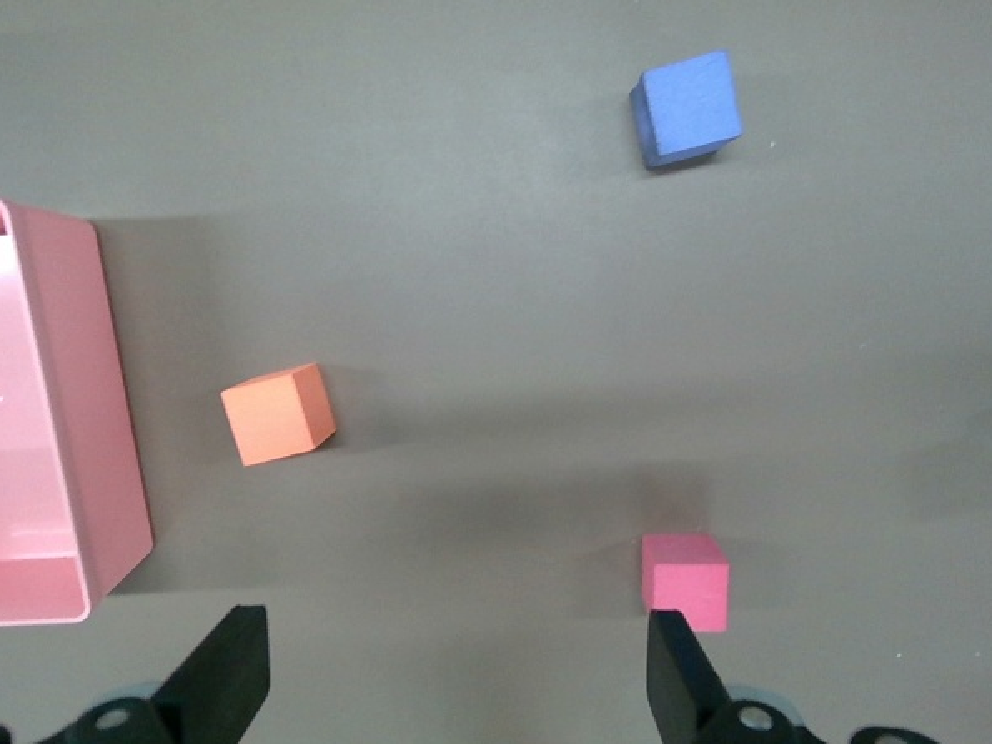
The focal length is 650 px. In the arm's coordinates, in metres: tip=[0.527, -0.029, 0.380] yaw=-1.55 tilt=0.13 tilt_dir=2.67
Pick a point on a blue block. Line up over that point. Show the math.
Blue block: pixel (686, 114)
Going straight down, the gripper lands at: (517, 360)
Offset right in the picture ≈ 0.123 m
Offset up in the picture ≈ 0.181 m
Picture right, in the arm's axes = (cos(yaw), sin(yaw)) = (cos(-1.55), sin(-1.55)) = (0.021, -1.000)
Picture up, in the arm's axes = (-sin(yaw), cos(yaw)) = (1.000, 0.021)
Move = offset right * picture right + offset up * picture up = 0.123 * (0.021, -1.000) + 0.181 * (1.000, 0.021) = (0.184, -0.119) m
Target = tip + move = (0.527, -0.029) + (0.184, -0.119) = (0.711, -0.148) m
Distance to move = sqrt(0.184^2 + (-0.119)^2) = 0.219 m
Lined up before moving (within 0.02 m)? 0.219 >= 0.02, so no
